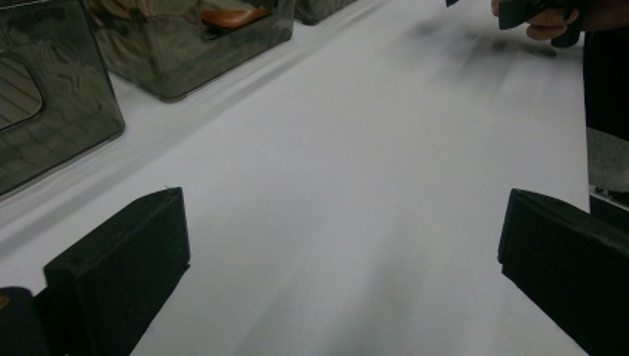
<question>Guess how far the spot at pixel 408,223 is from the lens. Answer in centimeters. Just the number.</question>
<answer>17.6</answer>
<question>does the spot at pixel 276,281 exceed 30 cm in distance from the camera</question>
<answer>no</answer>
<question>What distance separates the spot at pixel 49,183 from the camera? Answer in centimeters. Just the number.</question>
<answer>16.5</answer>
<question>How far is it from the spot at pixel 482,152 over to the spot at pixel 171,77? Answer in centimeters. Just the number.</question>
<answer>21.7</answer>
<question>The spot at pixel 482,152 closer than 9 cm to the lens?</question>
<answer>no</answer>
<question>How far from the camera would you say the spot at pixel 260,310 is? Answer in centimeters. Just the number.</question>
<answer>13.5</answer>
